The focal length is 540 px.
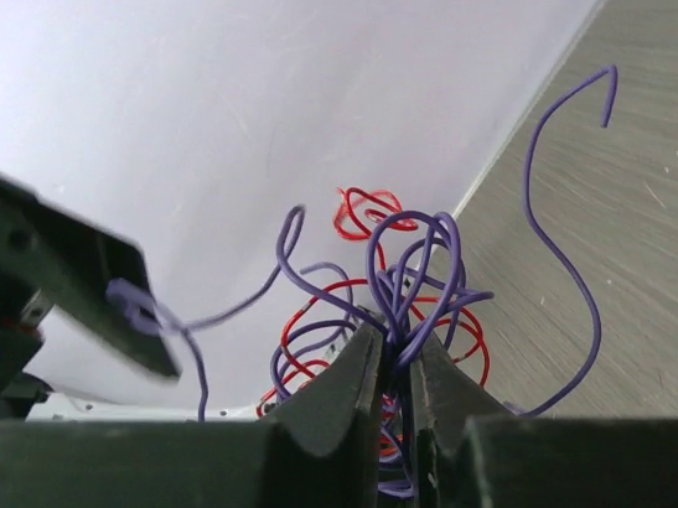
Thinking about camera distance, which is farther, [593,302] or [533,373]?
[533,373]

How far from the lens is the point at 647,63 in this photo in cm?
47.9

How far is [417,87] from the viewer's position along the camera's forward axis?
689 mm

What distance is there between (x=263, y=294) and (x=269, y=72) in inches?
11.29

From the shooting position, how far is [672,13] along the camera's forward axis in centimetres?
48.0

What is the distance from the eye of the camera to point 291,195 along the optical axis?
0.716 metres

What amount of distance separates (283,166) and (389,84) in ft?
0.559

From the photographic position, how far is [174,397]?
0.793m

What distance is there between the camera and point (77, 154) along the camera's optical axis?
0.655 meters

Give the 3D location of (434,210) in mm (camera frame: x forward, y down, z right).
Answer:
(758, -63, 138)

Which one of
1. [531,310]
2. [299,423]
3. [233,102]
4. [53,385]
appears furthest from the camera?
[53,385]

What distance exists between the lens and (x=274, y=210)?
72.0 centimetres

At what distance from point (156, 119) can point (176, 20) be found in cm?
11.2

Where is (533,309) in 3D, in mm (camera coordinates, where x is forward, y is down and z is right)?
(469, 50, 178)

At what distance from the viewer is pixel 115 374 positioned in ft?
2.523

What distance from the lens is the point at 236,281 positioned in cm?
74.9

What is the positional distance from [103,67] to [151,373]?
49.9 centimetres

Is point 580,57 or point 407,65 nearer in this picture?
point 580,57

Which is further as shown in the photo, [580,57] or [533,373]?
[580,57]

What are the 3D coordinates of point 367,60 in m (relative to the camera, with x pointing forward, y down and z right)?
(0.666, -0.238, 0.037)

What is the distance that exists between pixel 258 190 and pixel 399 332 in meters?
0.594

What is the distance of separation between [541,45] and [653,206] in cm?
38.1

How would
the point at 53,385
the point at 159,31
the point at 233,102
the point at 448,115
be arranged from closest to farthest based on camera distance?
the point at 159,31 → the point at 233,102 → the point at 448,115 → the point at 53,385
